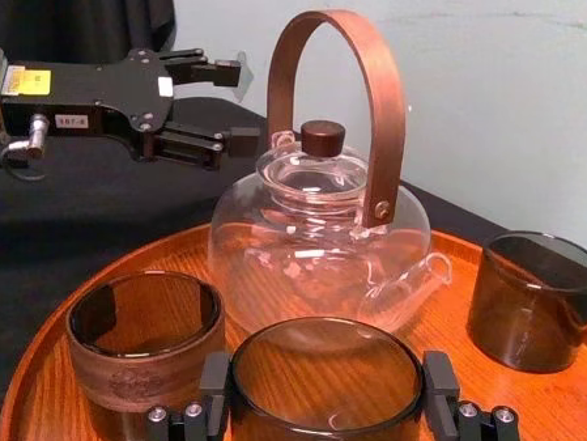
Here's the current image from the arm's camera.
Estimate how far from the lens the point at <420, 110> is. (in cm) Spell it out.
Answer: Fifty-three centimetres.
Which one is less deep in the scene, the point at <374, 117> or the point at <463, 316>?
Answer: The point at <374, 117>.
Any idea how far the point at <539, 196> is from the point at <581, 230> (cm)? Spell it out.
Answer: Five centimetres.
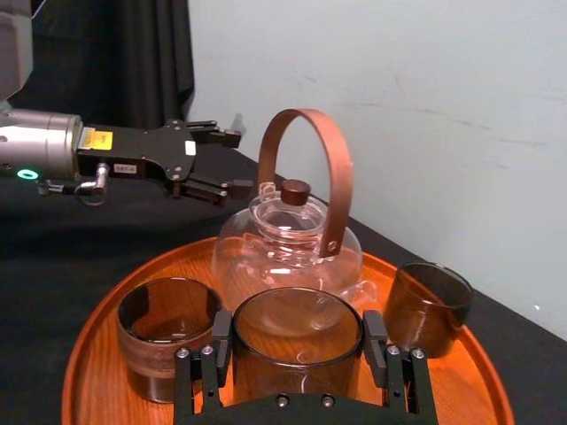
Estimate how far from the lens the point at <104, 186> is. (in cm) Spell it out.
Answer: Twenty-eight centimetres.
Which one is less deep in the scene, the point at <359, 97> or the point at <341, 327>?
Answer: The point at <341, 327>.
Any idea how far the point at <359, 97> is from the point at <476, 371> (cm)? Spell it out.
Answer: Thirty-eight centimetres.
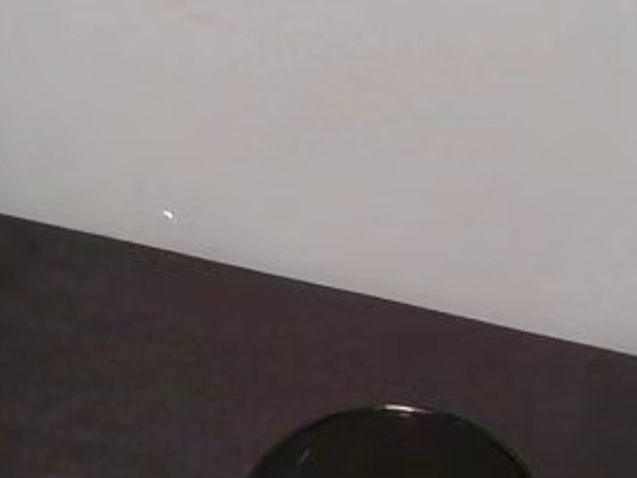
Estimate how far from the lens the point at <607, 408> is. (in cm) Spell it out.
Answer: Twenty-nine centimetres.
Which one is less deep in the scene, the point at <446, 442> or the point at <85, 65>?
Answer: The point at <446, 442>.
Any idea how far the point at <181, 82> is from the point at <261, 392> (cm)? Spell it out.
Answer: Fourteen centimetres.
